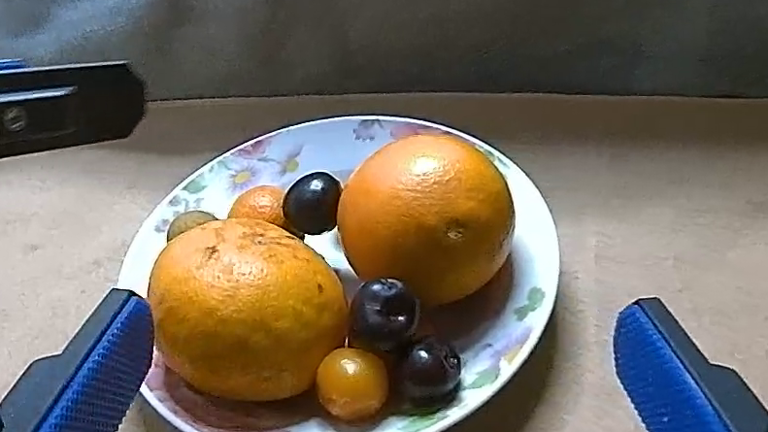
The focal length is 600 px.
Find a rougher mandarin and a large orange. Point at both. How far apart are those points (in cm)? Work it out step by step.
Rougher mandarin: at (247, 311), depth ≈ 17.5 cm
Large orange: at (426, 216), depth ≈ 19.3 cm
Difference in the image plane ≈ 6.2 cm
Depth difference = 19.3 - 17.5 = 1.8 cm
Distance = sqrt(difference in the image plane^2 + depth difference^2) = sqrt(6.2^2 + 1.8^2) = 6.5 cm
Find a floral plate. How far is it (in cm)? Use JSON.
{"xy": [531, 299], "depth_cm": 20.4}
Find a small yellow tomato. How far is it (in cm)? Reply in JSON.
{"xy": [353, 382], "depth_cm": 17.5}
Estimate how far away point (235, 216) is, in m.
0.25
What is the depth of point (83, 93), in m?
0.12
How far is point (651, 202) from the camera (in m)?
0.26
